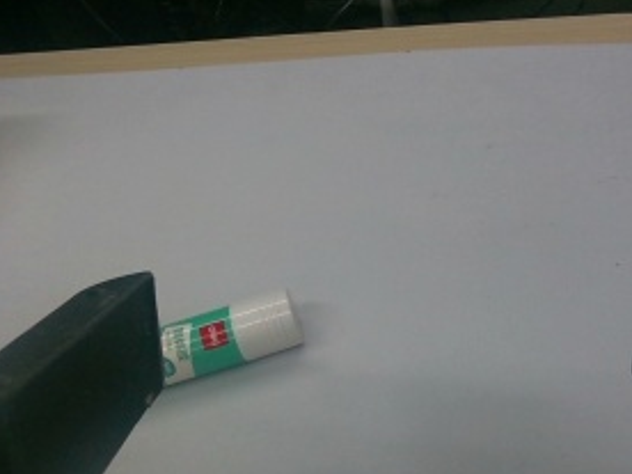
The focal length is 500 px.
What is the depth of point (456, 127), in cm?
30.8
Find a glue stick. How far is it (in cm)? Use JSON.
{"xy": [248, 330], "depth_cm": 20.2}
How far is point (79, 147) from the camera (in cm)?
36.6
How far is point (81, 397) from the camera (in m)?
0.07
